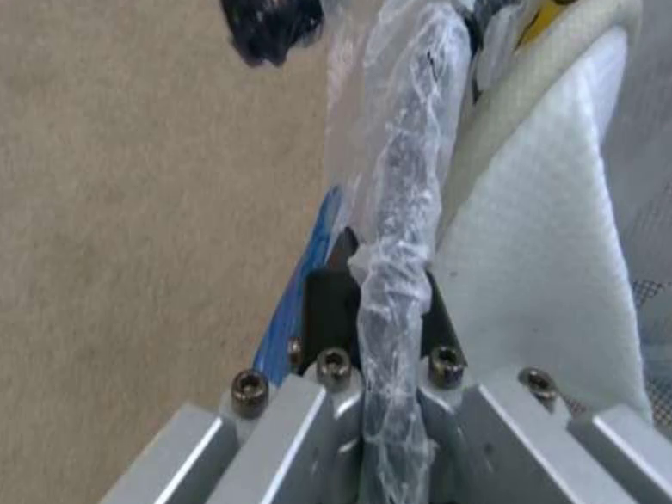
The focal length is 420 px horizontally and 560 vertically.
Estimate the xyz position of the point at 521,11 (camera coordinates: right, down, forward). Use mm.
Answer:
(54, -53, 124)

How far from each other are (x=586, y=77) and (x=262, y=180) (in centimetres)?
45.3

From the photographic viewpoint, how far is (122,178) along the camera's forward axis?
480mm

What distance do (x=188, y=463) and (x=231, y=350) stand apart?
0.388m

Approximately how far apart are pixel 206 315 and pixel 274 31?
0.321 meters

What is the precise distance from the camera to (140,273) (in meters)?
0.444

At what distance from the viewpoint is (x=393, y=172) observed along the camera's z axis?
105mm

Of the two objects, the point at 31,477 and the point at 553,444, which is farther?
the point at 31,477

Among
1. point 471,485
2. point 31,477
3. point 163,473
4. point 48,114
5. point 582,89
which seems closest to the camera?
point 163,473

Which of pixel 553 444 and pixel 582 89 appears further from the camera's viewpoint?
pixel 582 89

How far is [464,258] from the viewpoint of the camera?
0.458 ft

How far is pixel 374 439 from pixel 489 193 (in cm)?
6.9

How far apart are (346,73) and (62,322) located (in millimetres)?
395

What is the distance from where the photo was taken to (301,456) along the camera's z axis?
0.249 ft

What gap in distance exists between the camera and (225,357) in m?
0.442

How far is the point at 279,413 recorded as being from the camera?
8.0 centimetres

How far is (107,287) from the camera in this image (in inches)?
16.84

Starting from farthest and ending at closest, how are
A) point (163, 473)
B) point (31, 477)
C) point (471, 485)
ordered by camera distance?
point (31, 477)
point (471, 485)
point (163, 473)

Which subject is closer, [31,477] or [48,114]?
[31,477]

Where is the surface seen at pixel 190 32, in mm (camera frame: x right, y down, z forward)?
(-215, -243, 611)

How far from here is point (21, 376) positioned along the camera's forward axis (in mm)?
377

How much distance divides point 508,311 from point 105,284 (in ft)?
1.345

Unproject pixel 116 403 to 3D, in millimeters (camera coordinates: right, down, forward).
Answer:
(-212, 110, 392)
